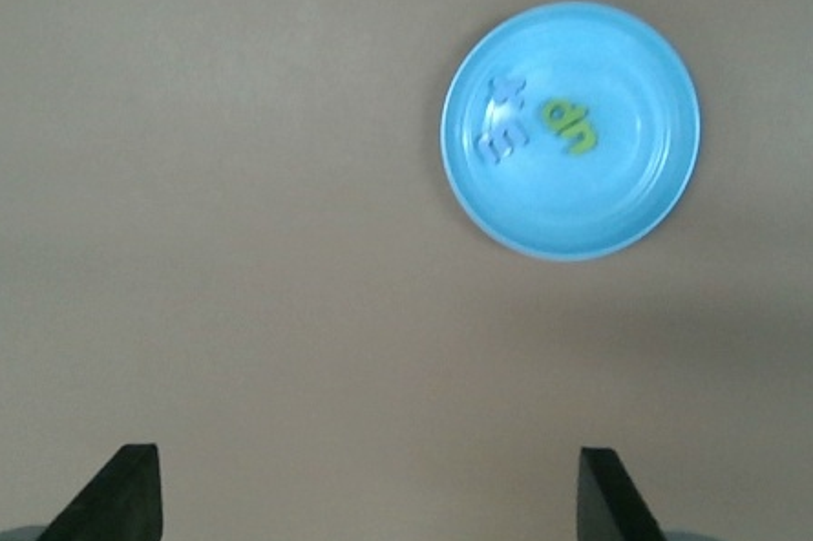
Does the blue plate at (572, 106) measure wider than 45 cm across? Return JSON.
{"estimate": false}
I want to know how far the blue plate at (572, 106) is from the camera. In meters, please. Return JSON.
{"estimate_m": 0.568}
